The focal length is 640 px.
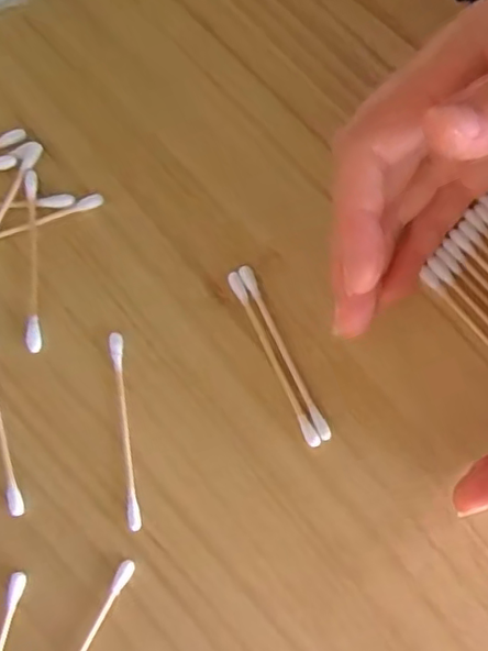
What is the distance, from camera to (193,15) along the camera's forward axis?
28.5cm

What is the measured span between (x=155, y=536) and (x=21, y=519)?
4.9 cm

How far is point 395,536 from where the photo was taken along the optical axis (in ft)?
0.72

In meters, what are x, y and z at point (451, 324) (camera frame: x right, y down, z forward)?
(0.077, 0.000, 0.232)

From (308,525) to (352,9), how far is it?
0.21 m

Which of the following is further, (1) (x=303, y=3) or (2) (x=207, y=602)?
(1) (x=303, y=3)

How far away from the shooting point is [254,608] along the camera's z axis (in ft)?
0.72

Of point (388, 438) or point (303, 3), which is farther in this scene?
point (303, 3)

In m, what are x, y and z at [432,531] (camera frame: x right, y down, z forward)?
(0.067, 0.073, 0.219)

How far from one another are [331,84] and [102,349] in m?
0.14

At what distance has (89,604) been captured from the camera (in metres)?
0.23

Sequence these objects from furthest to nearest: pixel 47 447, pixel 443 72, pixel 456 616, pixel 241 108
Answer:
pixel 241 108 > pixel 47 447 > pixel 456 616 > pixel 443 72

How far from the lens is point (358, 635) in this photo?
0.703ft

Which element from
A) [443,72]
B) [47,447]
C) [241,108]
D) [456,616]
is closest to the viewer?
[443,72]

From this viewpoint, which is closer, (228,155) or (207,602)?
(207,602)

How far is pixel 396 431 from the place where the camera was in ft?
0.75

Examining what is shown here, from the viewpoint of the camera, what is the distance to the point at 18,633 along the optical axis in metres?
0.23

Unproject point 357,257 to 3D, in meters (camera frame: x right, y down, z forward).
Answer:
(0.035, -0.020, 0.191)

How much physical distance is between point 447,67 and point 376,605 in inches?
6.85

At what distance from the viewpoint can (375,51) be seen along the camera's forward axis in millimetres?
266

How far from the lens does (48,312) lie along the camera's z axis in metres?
0.25

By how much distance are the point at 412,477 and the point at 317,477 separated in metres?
0.03

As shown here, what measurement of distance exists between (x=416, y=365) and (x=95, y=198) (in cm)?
14.0
